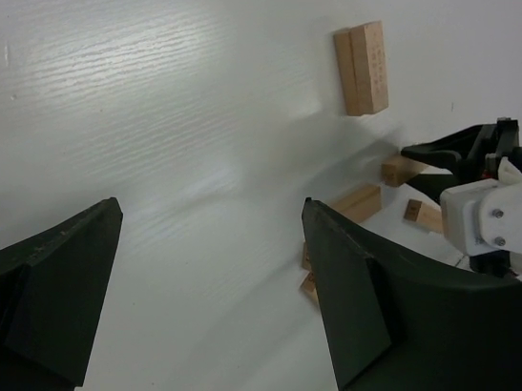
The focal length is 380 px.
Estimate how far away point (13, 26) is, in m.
0.18
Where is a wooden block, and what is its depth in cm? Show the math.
Position in the image: (399, 169)
Opposite edges: (393, 155), (409, 180)
Size in the image = sqrt((409 - 393)^2 + (180 - 155)^2) = 30 px
Real size ≈ 3.0 cm
Distance from the camera = focal length * real size / size in the image = 380 * 3.0 / 30 = 38.0 cm
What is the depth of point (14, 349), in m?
0.08
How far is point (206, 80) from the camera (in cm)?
25.0
